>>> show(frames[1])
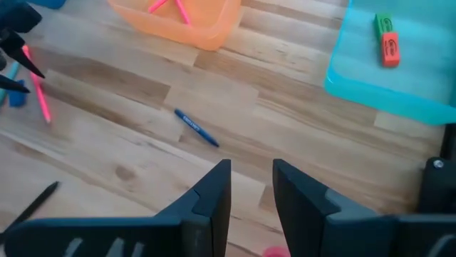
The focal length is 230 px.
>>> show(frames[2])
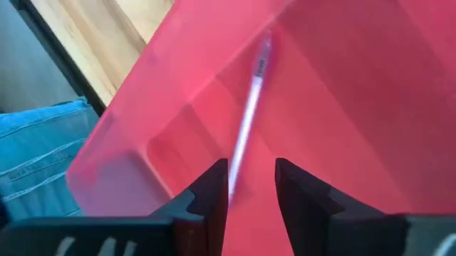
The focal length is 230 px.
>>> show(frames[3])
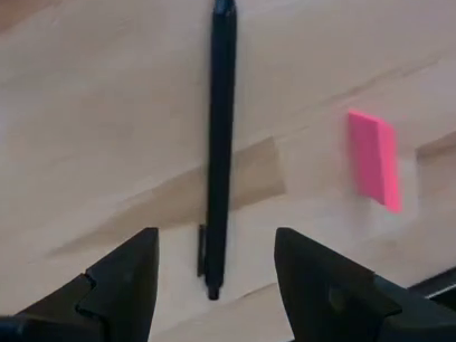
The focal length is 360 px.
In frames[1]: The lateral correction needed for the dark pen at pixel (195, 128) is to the left.
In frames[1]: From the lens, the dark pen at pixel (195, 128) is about 35.0 cm away.
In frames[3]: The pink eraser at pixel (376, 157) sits 9.9 cm from the gripper's fingertips.
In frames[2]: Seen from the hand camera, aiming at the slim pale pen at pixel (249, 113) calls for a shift up.
